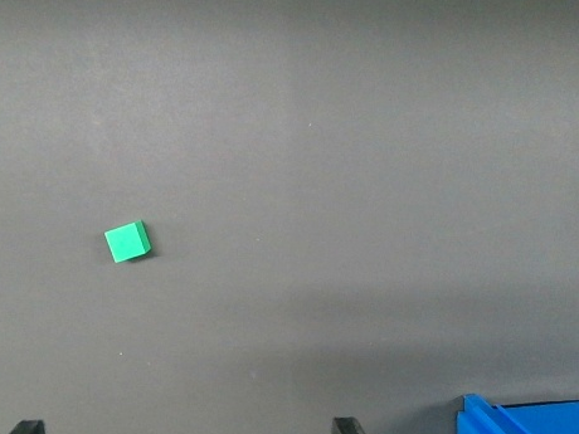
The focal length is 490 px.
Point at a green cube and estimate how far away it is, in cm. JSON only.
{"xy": [127, 242], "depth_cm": 52.4}
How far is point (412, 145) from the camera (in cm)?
52.3
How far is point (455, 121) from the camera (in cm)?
51.6
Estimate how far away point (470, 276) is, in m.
0.55
